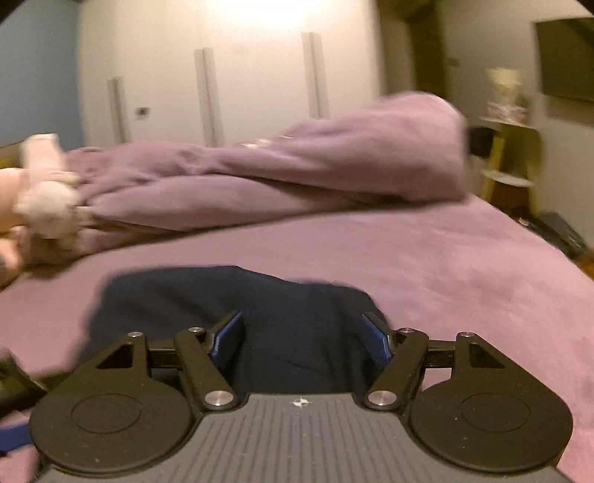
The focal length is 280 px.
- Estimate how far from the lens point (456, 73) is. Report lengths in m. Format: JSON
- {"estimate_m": 1.959}
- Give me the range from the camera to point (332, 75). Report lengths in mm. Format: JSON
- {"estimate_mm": 1671}
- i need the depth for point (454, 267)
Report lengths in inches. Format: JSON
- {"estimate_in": 14.3}
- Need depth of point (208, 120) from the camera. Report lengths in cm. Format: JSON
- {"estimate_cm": 179.9}
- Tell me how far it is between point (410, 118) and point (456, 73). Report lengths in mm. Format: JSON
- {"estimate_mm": 2398}
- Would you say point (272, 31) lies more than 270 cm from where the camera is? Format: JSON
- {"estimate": false}
